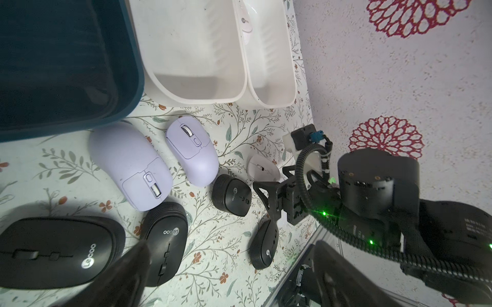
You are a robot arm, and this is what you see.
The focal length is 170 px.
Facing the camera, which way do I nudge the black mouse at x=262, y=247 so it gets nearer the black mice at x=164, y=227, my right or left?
right
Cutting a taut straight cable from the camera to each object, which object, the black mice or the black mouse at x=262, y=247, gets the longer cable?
the black mouse
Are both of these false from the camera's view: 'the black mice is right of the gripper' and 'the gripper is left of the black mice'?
yes
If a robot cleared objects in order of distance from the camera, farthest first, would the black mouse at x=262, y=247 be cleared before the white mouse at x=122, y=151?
yes
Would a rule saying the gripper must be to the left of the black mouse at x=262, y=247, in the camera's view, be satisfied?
yes
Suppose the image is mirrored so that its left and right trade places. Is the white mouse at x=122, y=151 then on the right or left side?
right
